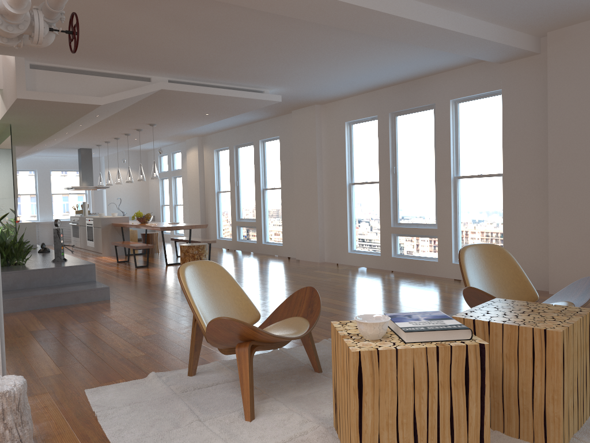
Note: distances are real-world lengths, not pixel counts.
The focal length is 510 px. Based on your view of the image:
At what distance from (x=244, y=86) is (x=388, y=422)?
19.5 ft

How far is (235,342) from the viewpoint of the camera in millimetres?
2749

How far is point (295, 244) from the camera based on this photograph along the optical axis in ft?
31.5

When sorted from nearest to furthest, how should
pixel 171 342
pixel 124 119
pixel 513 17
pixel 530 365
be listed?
pixel 530 365
pixel 171 342
pixel 513 17
pixel 124 119

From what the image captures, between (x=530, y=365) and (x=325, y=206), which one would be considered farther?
(x=325, y=206)

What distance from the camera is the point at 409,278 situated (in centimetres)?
687

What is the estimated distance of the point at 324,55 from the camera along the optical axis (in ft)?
18.8

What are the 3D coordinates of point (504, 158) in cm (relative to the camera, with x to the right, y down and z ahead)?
(248, -75, 604)

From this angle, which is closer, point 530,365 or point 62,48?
point 530,365

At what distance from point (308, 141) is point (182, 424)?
22.5 ft

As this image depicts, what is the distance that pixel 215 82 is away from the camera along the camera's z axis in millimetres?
6865

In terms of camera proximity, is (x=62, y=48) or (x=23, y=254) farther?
(x=23, y=254)

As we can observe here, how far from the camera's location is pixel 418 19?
4.46 m

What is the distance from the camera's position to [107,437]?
243 centimetres

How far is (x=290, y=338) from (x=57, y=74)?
4.67 metres

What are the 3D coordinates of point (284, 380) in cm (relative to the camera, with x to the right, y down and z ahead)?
(-6, 97, 311)

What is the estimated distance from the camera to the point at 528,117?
228 inches

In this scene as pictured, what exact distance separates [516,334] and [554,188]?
147 inches

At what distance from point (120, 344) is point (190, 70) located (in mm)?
3561

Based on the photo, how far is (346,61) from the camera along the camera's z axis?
6.01 m

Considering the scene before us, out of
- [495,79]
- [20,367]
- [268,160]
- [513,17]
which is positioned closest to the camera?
[20,367]

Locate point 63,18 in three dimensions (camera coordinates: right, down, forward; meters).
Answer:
(-1.60, -1.40, 3.53)

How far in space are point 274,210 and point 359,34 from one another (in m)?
5.58
